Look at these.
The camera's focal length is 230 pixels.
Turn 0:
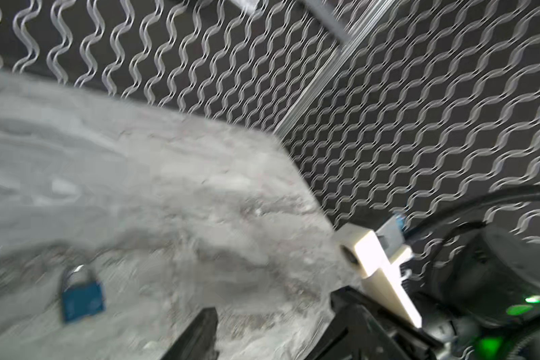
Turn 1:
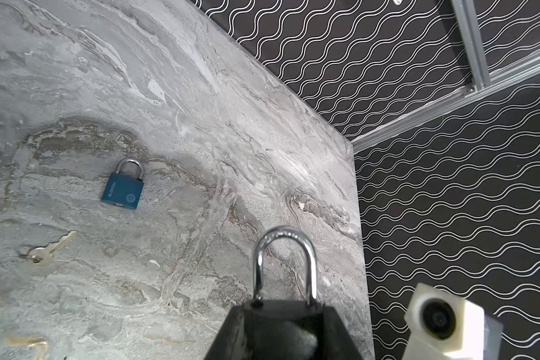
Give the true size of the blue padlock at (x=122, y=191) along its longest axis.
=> Probably 6.6 cm.
